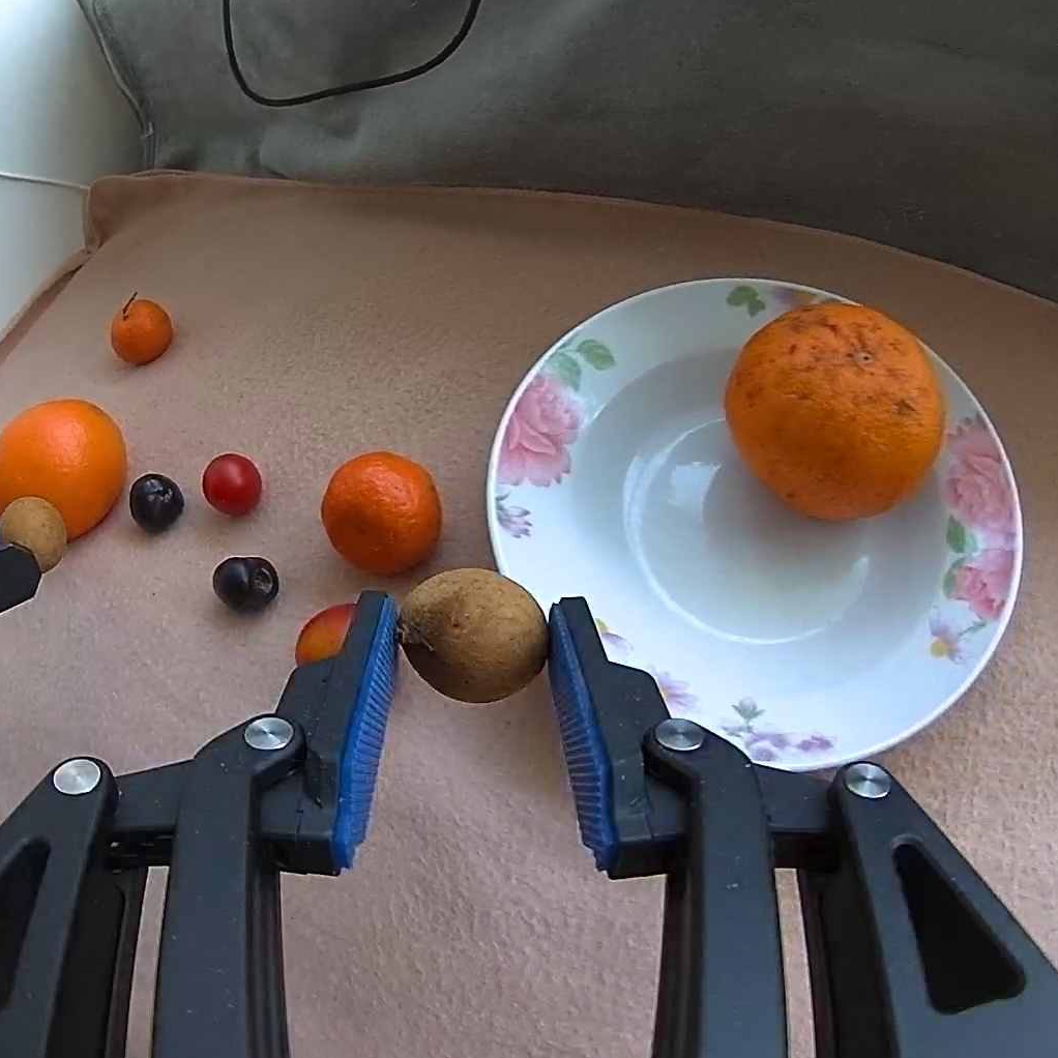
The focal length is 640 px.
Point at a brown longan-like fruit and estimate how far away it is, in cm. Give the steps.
Location: (474, 648)
Endpoints: (406, 656), (544, 614)
Span in pixels = sqrt((544 - 406)**2 + (656 - 614)**2) = 144 px
Physical span ~ 2.7 cm
Depth = focal length * physical span / span in pixels = 640 * 2.7 / 144 = 12.0 cm
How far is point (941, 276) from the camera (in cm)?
22.6
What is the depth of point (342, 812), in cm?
7.0
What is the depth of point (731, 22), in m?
0.19
